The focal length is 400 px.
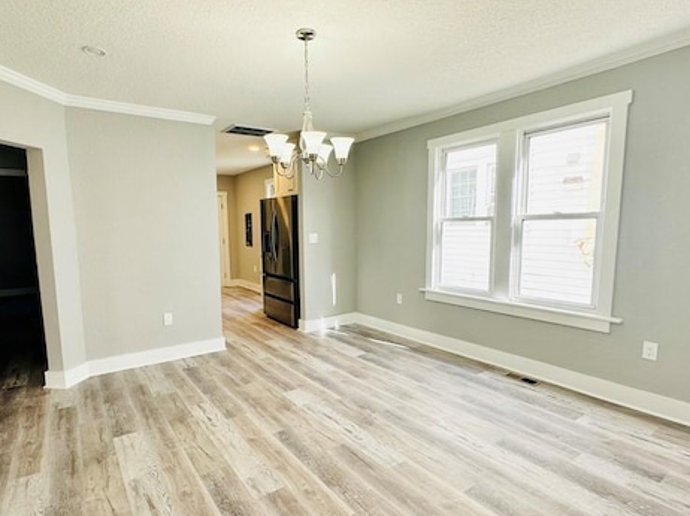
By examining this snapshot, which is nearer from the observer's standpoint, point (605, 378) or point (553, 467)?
point (553, 467)

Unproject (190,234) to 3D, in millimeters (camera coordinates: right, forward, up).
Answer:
(-1605, 4005, 231)

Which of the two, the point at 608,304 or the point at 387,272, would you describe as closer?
the point at 608,304

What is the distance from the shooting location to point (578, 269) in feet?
11.0

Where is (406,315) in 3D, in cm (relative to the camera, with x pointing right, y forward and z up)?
(70, 479, -69)

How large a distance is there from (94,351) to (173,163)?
6.34ft

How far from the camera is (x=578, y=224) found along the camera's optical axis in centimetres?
333

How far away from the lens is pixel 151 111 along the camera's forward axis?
367cm

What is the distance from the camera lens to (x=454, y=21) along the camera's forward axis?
2.37m

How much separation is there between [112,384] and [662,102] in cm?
464

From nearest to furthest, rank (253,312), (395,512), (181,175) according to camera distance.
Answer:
(395,512) → (181,175) → (253,312)

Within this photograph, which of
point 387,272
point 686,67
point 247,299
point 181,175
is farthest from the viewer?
point 247,299

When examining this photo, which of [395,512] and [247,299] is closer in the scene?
[395,512]

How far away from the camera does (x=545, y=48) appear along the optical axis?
2.81 m

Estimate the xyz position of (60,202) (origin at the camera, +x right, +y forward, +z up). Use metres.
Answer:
(-2.37, 3.15, 0.46)

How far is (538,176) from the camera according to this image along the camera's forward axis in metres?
3.58

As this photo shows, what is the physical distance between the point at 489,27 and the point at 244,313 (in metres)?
4.92

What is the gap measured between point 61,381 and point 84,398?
37cm

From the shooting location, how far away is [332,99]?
3.67 meters

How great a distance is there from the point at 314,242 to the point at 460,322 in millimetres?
2000

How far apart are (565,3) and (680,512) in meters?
2.57

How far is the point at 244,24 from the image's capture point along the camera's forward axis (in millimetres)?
2247

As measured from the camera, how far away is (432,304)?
449 centimetres
